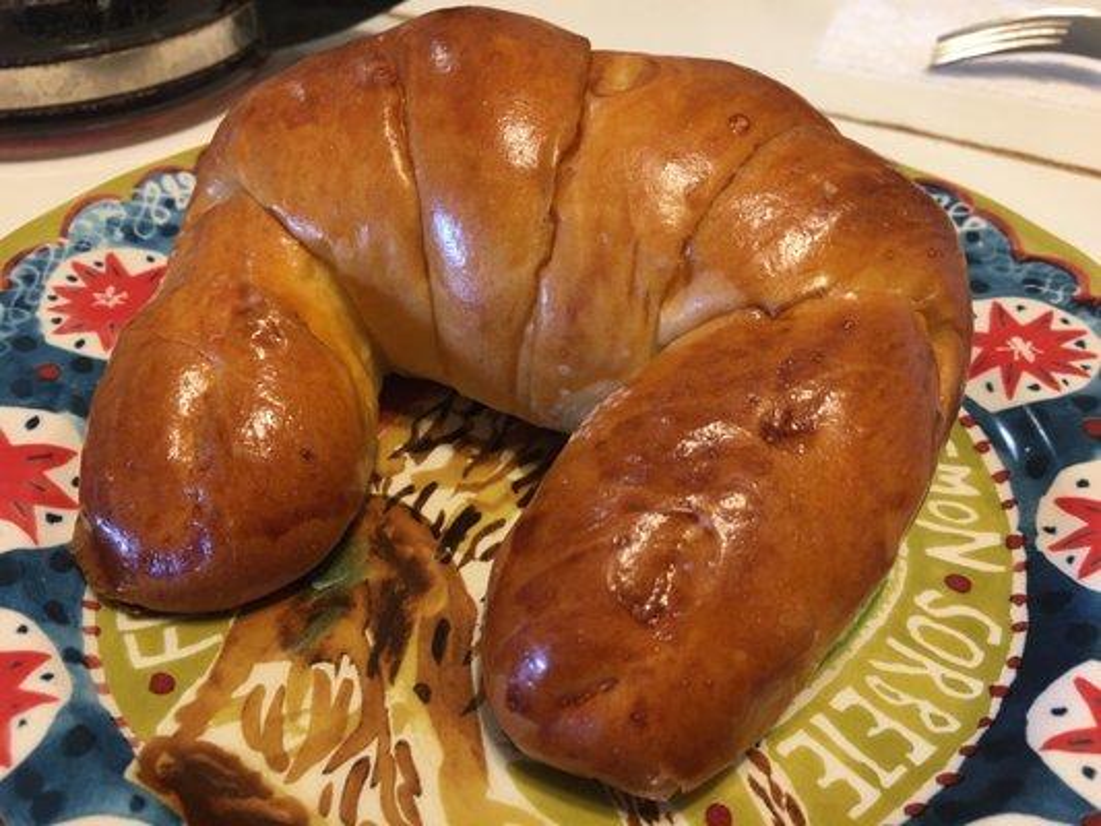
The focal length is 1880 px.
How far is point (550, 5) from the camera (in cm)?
60.3
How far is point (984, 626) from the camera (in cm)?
38.4
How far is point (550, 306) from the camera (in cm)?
39.0
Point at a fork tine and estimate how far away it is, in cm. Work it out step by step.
Location: (990, 48)
Edges: (934, 56), (1060, 40)
Size in the image = sqrt((1060 - 934)**2 + (56 - 40)**2) = 127 px
Real size ~ 3.8 cm
Depth = focal length * real size / size in the image = 1880 * 3.8 / 127 = 56.3 cm
